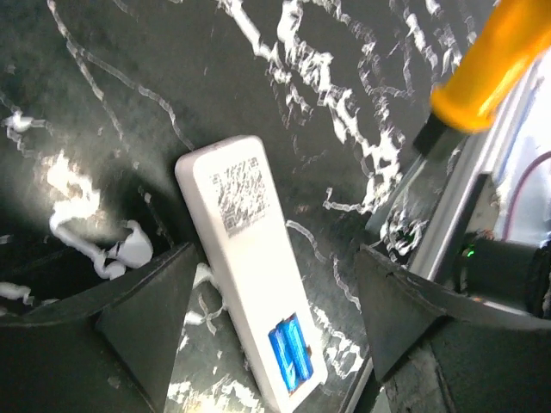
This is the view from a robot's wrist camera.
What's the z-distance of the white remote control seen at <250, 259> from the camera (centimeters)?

15.1 centimeters.

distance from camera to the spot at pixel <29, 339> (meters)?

0.050 meters.

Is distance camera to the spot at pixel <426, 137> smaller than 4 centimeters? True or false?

False.

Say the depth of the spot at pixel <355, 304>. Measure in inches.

9.6 inches.

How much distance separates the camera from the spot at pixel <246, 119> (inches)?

6.5 inches.

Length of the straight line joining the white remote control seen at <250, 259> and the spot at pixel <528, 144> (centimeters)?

47.4 centimeters.

